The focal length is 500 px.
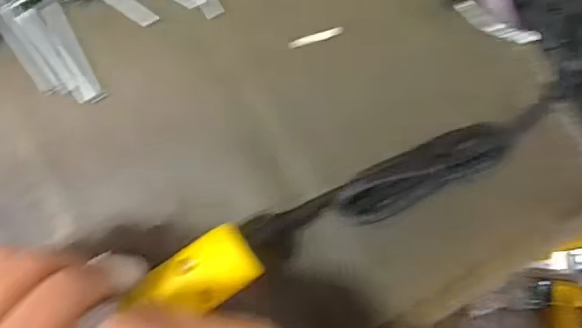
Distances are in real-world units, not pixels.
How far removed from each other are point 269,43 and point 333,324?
16.8 centimetres

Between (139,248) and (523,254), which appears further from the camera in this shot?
(523,254)

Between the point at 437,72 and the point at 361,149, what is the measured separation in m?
0.065

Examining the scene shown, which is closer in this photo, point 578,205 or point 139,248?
point 139,248

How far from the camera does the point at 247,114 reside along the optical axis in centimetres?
29.0

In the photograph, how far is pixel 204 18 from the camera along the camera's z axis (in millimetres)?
294

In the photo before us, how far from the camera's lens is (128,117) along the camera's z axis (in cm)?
27.9

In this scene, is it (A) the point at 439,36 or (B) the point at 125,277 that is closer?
(B) the point at 125,277

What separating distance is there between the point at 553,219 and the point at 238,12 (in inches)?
9.30

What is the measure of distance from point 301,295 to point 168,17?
0.178 m

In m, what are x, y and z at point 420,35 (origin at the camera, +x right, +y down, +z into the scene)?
(0.078, -0.078, 0.299)

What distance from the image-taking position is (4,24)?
280 millimetres

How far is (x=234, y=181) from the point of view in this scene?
28.3 cm

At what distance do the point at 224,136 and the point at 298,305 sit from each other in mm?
104

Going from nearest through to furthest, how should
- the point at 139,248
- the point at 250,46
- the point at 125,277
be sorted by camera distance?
the point at 125,277
the point at 139,248
the point at 250,46

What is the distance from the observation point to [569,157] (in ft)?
1.016

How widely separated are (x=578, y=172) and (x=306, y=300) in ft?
0.622

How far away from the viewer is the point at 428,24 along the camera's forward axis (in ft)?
0.985

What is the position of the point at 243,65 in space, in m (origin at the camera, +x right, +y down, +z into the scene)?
(-0.028, -0.058, 0.293)

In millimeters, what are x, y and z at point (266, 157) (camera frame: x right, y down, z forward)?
(-14, -4, 289)

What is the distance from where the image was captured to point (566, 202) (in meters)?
0.314

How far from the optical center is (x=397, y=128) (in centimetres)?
29.6

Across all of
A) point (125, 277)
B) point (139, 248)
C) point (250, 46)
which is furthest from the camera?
point (250, 46)
